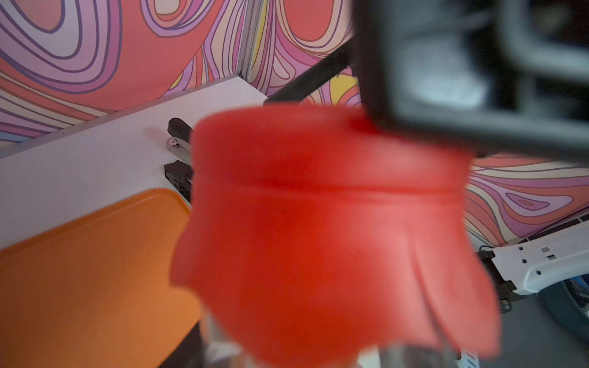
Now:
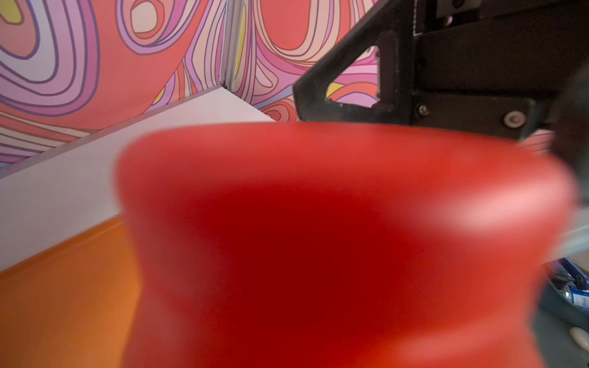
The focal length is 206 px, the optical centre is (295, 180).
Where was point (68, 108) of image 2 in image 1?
[89, 86]
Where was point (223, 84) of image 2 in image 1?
[239, 73]
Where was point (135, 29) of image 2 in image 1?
[158, 10]
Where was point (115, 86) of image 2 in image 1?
[135, 67]
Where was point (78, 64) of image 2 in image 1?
[100, 42]
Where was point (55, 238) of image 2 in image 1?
[71, 214]
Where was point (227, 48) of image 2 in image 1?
[246, 37]
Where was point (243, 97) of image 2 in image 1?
[259, 87]
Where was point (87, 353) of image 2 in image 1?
[98, 330]
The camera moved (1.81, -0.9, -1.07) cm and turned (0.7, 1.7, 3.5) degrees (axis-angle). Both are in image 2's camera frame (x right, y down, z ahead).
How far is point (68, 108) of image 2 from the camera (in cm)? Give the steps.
In image 1: (89, 86)
Lens distortion: small
Corrected for the turn = (89, 86) rotated by (-0.7, -1.7, -3.5) degrees = (72, 99)
Shift in y = 99 − 108 = -9 px, too small to triangulate
Estimated depth ≈ 38.8 cm
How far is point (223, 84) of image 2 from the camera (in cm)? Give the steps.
In image 1: (239, 73)
Lens distortion: small, but non-square pixels can throw off triangulation
Estimated depth ≈ 75.4 cm
